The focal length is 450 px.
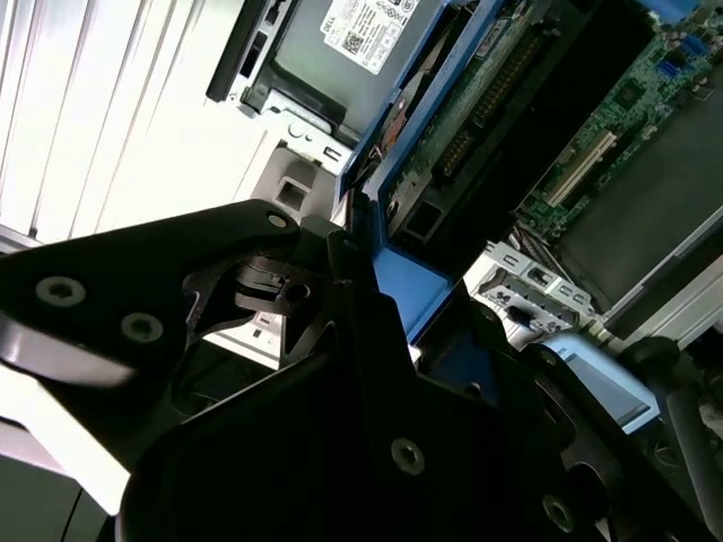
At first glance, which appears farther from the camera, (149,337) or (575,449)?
(575,449)

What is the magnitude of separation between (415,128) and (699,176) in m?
0.317

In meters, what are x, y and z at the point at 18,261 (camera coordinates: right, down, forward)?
(-0.053, -0.001, 0.068)

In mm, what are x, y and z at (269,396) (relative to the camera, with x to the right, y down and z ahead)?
(-15, 21, 72)

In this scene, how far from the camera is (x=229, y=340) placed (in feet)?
1.917

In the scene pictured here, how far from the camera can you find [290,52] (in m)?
0.267

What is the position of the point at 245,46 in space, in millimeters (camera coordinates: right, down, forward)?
(-65, -127, 253)

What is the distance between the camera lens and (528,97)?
4.47 inches

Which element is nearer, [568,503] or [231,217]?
[568,503]

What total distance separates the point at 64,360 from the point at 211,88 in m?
0.239

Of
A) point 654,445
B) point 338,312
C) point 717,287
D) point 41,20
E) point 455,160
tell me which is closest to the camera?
point 338,312

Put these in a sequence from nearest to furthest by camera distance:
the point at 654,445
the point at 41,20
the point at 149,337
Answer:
the point at 149,337
the point at 41,20
the point at 654,445

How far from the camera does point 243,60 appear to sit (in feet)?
0.852

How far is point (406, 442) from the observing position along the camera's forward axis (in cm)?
6.9

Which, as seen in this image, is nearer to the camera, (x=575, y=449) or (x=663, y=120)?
(x=575, y=449)

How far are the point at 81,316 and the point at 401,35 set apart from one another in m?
0.254

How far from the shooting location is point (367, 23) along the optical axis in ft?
0.851

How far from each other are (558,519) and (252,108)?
0.262 meters

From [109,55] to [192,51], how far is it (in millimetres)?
79

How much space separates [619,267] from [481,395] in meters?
0.337

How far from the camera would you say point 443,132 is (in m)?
0.134

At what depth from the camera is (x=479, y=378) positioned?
102 millimetres

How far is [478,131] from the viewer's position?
12.0 centimetres
